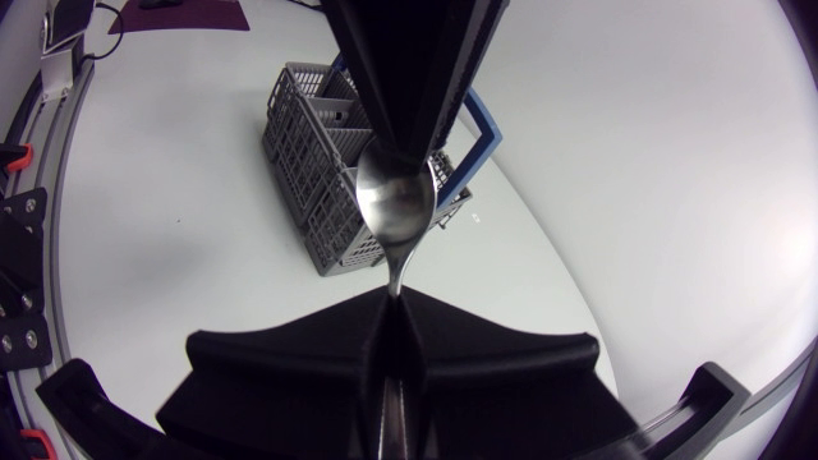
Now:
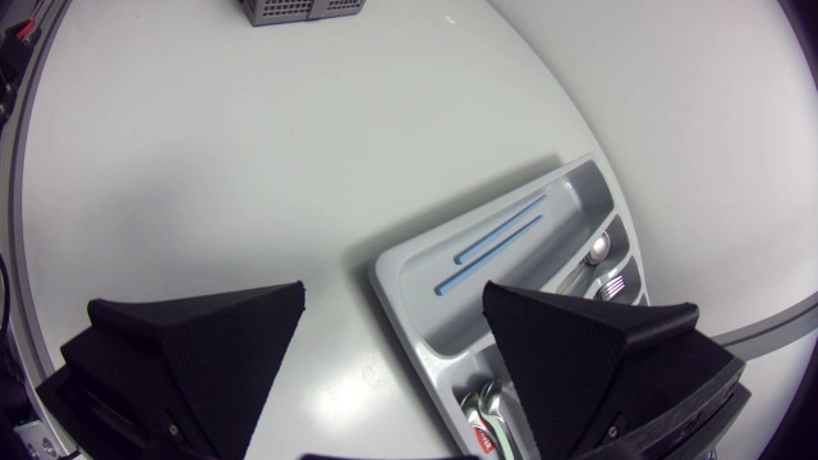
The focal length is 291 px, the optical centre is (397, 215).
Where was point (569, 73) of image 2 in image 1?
[565, 240]
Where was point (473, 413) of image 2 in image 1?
out of view
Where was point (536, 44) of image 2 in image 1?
[537, 211]
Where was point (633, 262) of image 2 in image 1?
hidden
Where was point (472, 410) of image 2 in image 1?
out of view
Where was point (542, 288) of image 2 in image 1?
out of view
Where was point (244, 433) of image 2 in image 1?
on the gripper
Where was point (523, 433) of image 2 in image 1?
out of view
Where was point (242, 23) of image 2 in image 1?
[311, 269]
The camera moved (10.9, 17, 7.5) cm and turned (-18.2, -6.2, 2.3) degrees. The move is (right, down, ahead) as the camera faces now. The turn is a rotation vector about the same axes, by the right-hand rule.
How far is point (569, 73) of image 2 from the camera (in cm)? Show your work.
Match in image 1: (565, 240)
Lens distortion: too large to triangulate
Estimated depth ≈ 52.8 cm
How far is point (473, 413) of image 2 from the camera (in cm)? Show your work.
Match in image 1: out of view, so can't triangulate
Estimated depth ≈ 18.4 cm
